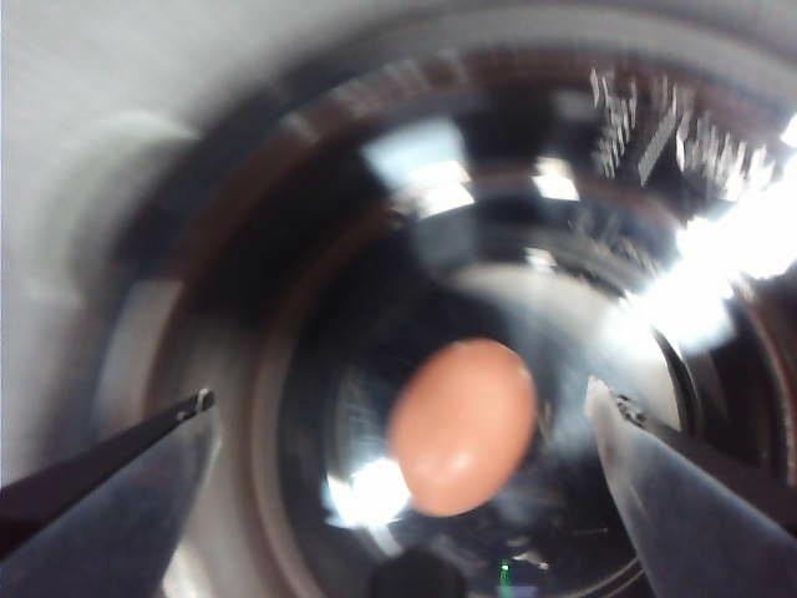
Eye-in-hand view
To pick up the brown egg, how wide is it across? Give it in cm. 4.3
